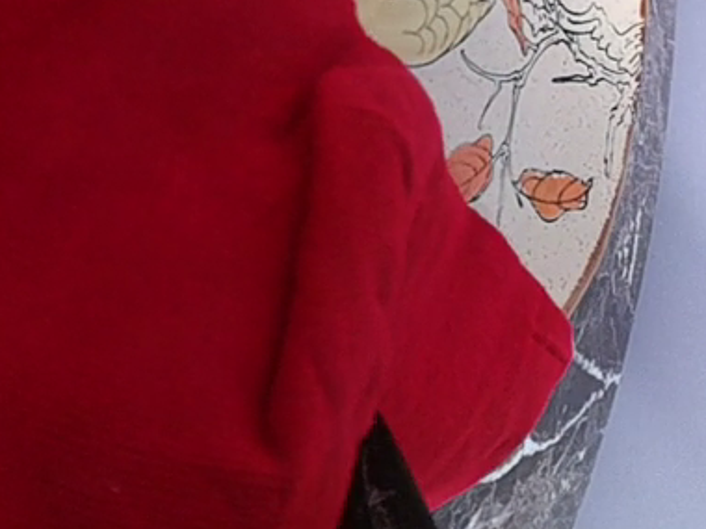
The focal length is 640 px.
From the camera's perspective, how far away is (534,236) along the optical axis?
0.525 feet

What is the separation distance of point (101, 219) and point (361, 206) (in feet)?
0.11

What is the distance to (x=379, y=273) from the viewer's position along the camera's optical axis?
0.09 metres

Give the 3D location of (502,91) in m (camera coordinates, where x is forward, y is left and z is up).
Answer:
(0.147, -0.037, 0.041)

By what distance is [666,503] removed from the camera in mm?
376

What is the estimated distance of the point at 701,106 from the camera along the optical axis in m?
0.40

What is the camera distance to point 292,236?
0.08m

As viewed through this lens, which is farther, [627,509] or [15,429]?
[627,509]

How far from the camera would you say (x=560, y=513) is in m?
0.31

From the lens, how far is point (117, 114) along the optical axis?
7.0cm

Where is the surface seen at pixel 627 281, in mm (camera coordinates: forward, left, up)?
(306, -140, -11)

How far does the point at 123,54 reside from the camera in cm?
6.9

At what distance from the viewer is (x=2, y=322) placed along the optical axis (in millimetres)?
62

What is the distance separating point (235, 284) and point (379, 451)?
28 millimetres

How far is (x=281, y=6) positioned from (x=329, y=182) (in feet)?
0.08

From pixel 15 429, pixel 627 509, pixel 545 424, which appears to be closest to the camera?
pixel 15 429

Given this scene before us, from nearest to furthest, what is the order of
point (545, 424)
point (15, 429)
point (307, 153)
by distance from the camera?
point (15, 429), point (307, 153), point (545, 424)

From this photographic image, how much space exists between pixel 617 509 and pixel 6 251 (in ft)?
1.43

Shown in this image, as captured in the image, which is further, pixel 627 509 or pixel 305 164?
pixel 627 509

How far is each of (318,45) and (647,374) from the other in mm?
391

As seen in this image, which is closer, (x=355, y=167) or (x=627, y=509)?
(x=355, y=167)

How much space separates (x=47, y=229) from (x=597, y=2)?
0.17m

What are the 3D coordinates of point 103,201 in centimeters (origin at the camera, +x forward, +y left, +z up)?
(7.0, 2.9, 0.7)
